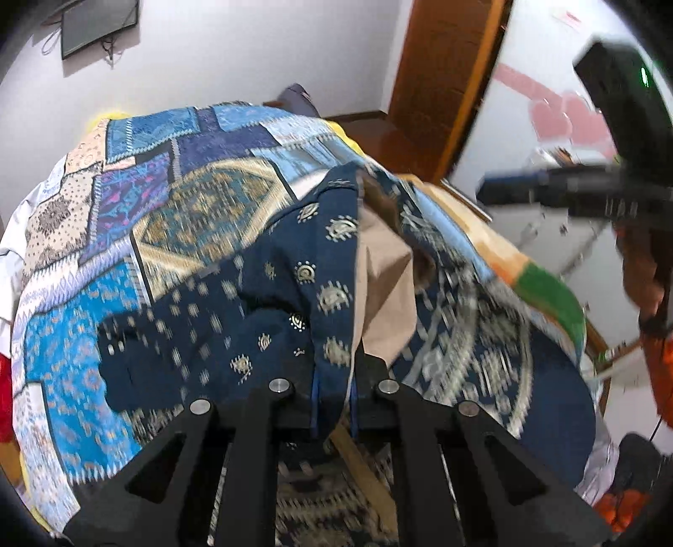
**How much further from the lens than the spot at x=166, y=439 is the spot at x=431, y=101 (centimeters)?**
159.0

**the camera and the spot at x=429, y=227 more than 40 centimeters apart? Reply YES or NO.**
NO

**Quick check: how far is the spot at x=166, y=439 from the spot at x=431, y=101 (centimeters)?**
226.4

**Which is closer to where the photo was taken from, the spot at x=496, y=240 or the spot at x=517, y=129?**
spot at x=496, y=240

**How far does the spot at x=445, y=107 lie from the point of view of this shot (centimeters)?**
157.8

